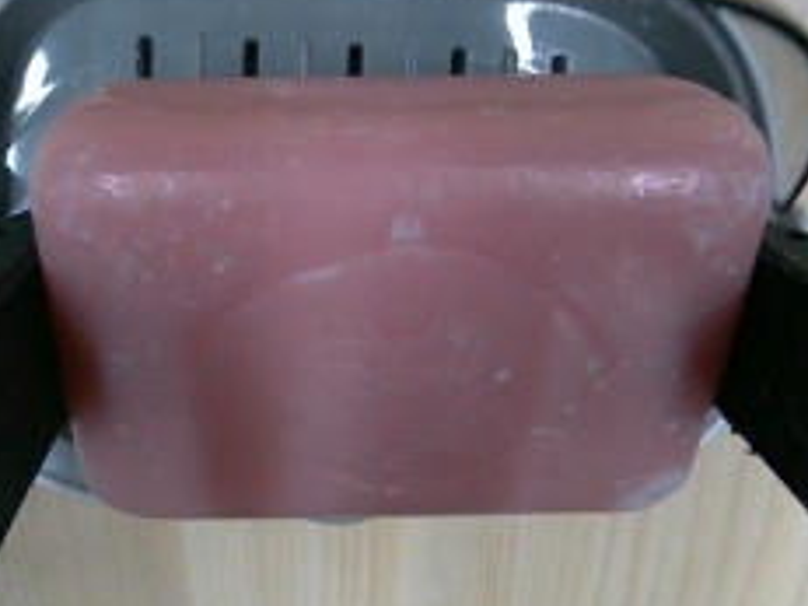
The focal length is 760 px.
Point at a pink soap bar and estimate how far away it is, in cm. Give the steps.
Pixel: (397, 278)
Opposite edges: (55, 301), (744, 293)
Size in pixels = √((744 - 55)² + (301 - 293)²) = 689 px
Actual size ≈ 7.3 cm
Depth = focal length · actual size / size in pixels = 760 · 7.3 / 689 = 8.1 cm
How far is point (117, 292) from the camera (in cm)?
7.8
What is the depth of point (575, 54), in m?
0.123
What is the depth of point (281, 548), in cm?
19.7
